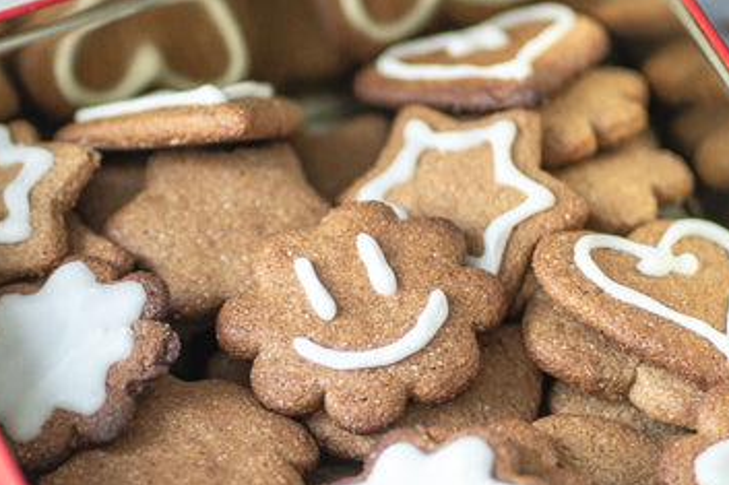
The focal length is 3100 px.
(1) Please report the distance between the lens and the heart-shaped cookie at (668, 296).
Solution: Roughly 65.6 centimetres from the viewpoint.
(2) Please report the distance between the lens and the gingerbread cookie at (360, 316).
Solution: Roughly 64.5 centimetres from the viewpoint.
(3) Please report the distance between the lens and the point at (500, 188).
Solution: Roughly 68.0 centimetres from the viewpoint.
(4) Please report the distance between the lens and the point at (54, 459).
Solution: Roughly 62.6 centimetres from the viewpoint.
